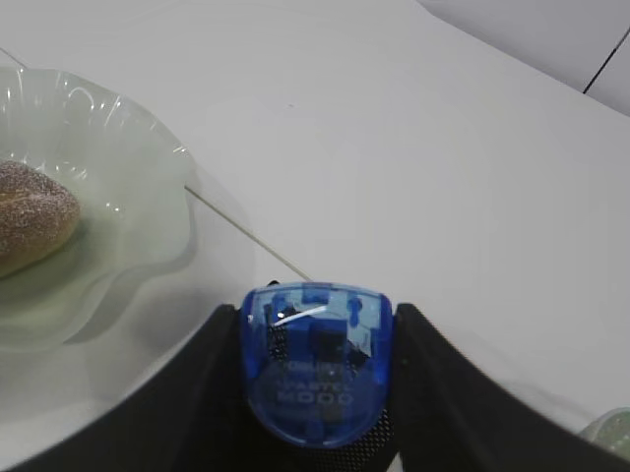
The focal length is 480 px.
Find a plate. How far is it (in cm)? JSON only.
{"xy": [84, 135], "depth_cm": 32.9}
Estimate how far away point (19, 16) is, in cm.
47.4
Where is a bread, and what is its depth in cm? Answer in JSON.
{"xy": [40, 213], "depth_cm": 25.4}
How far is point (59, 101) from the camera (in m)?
0.326
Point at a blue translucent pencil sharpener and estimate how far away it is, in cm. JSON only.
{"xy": [316, 339], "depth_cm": 10.7}
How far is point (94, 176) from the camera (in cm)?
33.0
